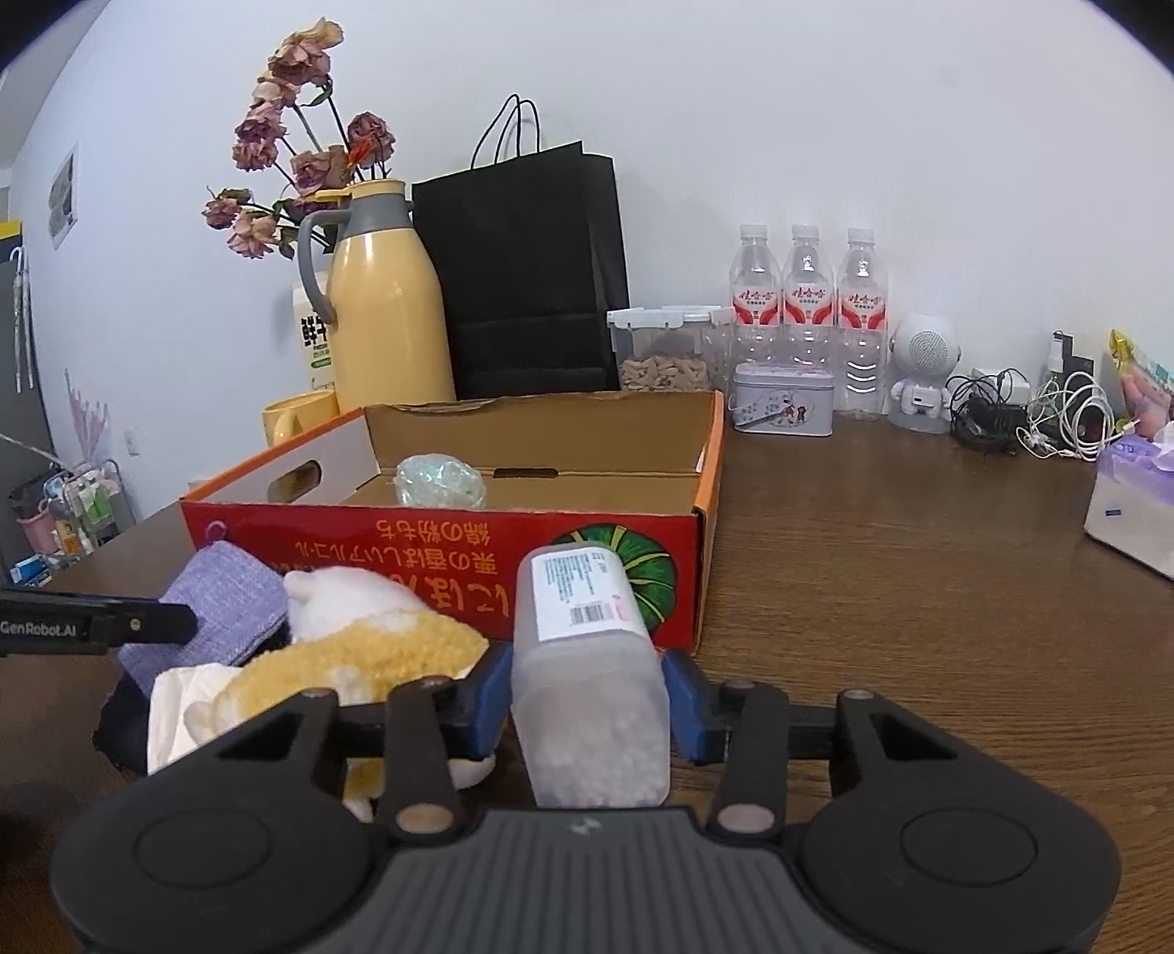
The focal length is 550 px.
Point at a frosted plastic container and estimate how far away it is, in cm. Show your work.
Pixel: (588, 684)
Opposite edges: (512, 676), (661, 674)
Span in the image = sqrt((661 - 512)^2 + (676 - 674)^2) = 149 px
Physical span: about 3.2 cm
Depth = focal length * physical span / span in the image = 550 * 3.2 / 149 = 11.8 cm
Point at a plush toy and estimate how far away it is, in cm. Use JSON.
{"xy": [365, 634], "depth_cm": 16.7}
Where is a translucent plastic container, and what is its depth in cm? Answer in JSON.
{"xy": [679, 346], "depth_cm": 53.5}
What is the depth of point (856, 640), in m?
0.235
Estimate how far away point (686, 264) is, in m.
0.616
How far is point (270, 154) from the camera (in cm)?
54.0
